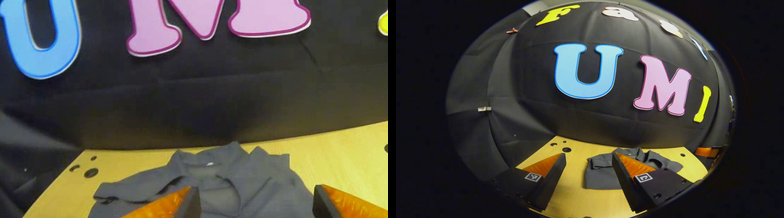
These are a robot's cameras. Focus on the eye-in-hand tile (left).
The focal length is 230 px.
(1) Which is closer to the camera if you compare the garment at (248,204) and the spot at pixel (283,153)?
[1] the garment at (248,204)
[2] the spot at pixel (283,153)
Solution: 1
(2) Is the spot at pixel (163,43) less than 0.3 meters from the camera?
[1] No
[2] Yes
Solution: 1
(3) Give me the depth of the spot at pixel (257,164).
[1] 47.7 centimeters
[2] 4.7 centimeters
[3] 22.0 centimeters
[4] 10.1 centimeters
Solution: 1
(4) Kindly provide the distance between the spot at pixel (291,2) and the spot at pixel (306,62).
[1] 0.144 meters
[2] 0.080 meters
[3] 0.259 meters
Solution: 1
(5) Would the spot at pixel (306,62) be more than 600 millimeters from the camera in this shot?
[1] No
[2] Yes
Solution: 1
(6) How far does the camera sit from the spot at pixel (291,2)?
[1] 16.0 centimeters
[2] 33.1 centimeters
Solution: 2
